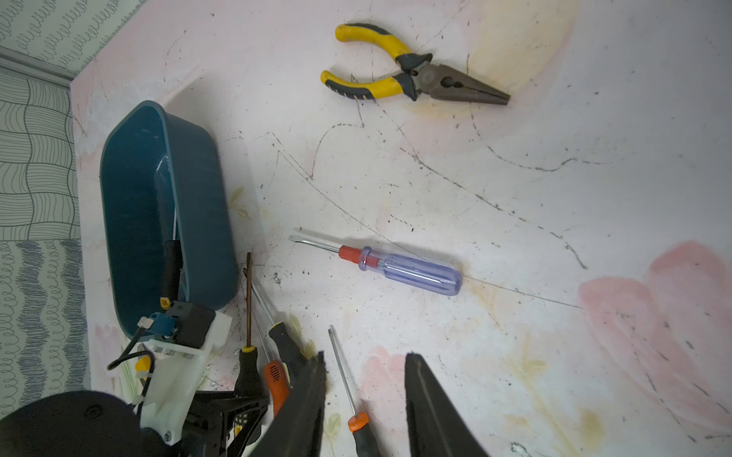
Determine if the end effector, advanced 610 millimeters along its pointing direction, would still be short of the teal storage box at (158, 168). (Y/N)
N.
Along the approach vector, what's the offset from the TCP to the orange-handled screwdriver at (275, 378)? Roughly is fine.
Looks like 110 millimeters.
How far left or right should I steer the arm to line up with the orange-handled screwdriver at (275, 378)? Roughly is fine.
Maybe 93 millimeters left.
